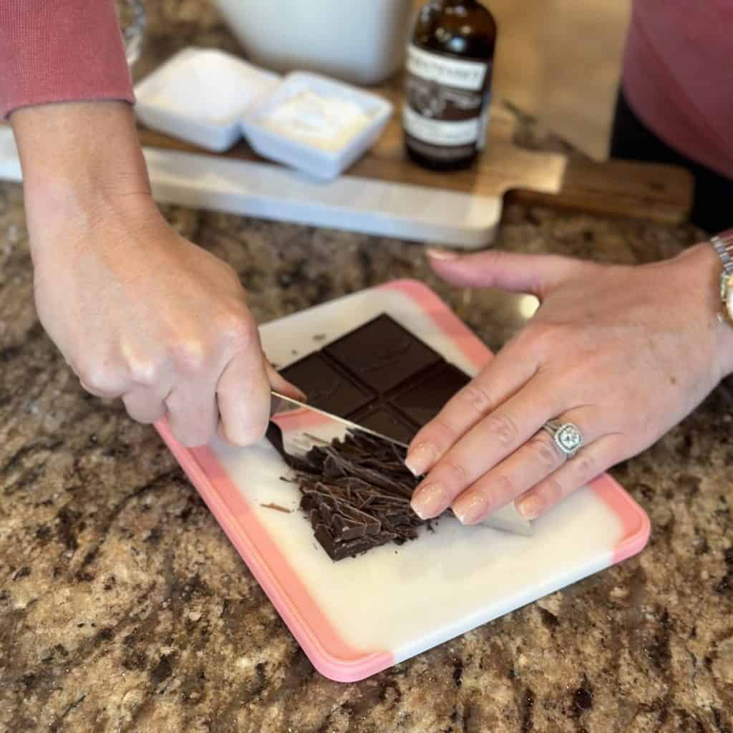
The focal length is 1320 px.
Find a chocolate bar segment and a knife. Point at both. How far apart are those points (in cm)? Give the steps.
Chocolate bar segment: pixel (381, 353), depth ~ 70.4 cm
Knife: pixel (336, 421), depth ~ 67.1 cm
Gap in the image plane ~ 4.2 cm
Depth gap = 70.4 - 67.1 = 3.3 cm
Total distance = sqrt(gap in the image plane**2 + depth gap**2) = sqrt(4.2**2 + 3.3**2) = 5.3 cm
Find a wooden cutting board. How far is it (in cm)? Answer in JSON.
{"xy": [513, 174], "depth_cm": 84.1}
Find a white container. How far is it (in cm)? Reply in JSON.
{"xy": [308, 144], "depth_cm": 80.6}
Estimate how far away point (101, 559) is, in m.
0.626
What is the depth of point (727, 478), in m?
0.682
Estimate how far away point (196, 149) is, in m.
0.836
